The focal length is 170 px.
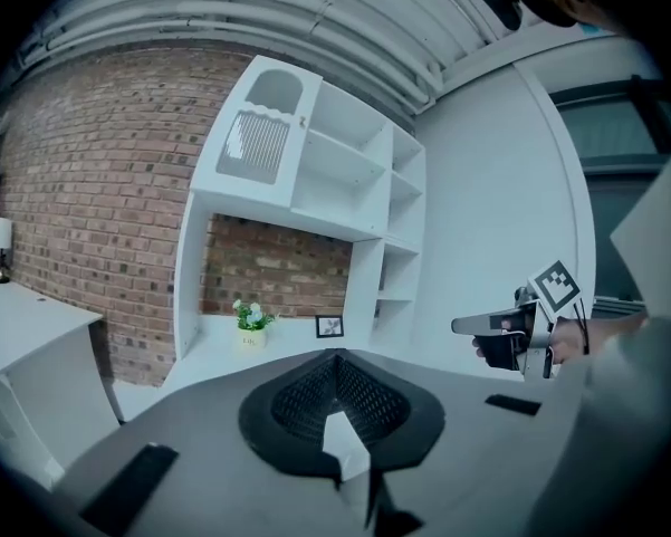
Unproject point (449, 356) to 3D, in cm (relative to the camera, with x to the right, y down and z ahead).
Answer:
(73.8, 57.5, 91.1)

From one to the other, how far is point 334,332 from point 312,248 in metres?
0.45

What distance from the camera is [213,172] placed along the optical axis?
1.230 feet

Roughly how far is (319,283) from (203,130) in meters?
1.01

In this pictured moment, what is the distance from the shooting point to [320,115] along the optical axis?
2.281 feet

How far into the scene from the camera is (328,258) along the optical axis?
0.93 meters

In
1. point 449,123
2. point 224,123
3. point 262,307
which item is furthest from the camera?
point 449,123

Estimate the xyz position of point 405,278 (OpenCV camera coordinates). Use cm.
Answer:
(38.4, 5.6, 88.5)

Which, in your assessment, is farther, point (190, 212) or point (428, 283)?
point (428, 283)

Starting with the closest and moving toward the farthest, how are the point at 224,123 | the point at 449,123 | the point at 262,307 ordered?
the point at 224,123 < the point at 262,307 < the point at 449,123

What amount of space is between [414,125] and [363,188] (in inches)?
48.11

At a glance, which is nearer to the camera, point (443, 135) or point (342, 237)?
point (342, 237)

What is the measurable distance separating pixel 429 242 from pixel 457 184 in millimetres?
466

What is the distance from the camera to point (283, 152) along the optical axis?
46.5 centimetres

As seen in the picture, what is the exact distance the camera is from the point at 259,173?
0.44 metres

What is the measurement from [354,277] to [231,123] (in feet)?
2.65

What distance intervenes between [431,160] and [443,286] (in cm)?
101.2

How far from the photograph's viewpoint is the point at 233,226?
0.69m

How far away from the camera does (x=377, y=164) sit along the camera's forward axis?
0.66 meters

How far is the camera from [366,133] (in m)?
0.79

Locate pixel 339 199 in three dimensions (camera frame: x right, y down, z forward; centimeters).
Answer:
(2.4, -36.6, 85.1)

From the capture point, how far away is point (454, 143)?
947mm
